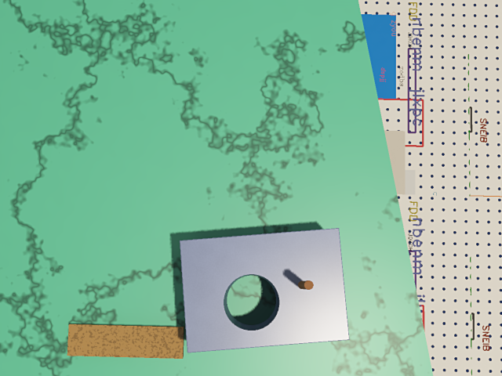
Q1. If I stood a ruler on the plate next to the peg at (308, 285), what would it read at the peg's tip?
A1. 63 mm

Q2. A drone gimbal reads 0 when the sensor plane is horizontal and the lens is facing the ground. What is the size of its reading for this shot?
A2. 7°

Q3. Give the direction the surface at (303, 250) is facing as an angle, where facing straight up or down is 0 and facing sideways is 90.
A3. 0°

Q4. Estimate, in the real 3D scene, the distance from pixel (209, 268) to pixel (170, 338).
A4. 87 mm

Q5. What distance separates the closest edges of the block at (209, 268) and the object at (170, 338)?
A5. 7 mm

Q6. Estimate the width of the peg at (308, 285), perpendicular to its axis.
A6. 5 mm

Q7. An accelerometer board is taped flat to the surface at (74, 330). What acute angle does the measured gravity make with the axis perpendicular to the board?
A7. 0°

